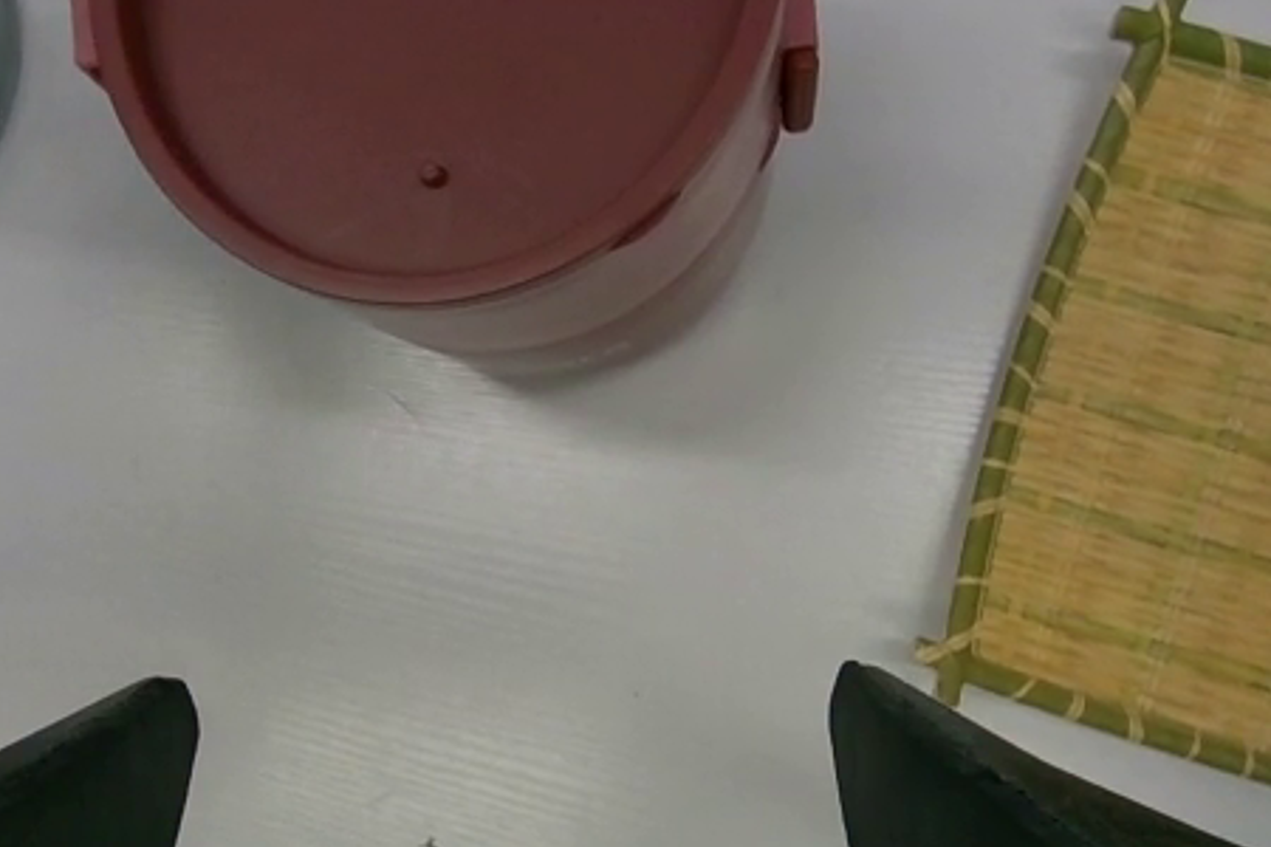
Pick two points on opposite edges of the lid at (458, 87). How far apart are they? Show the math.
Physical size ~ 13.5 cm
Opposite edges: (105, 87), (755, 87)
Size in the image = 755 - 105 = 650 px
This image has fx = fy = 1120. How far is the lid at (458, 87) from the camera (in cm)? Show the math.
Distance = focal length * physical size / size in the image = 1120 * 13.5 / 650 = 23.3 cm
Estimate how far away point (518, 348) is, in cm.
29.1
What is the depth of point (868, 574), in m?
0.367
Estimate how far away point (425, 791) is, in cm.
39.7
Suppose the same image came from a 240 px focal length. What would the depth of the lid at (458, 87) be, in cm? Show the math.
Distance = focal length * physical size / size in the image = 240 * 13.5 / 650 = 5.0 cm
